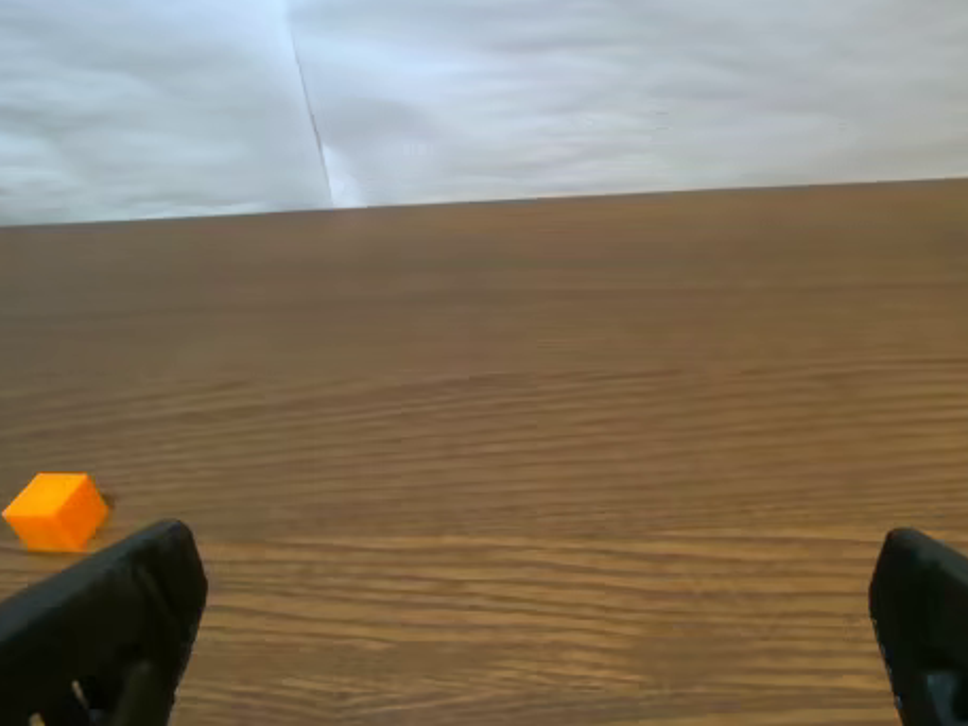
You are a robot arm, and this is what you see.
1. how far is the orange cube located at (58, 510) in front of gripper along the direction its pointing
About 17.1 centimetres
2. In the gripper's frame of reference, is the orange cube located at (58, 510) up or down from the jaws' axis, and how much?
14.5 centimetres down
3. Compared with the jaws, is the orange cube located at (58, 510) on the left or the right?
Left
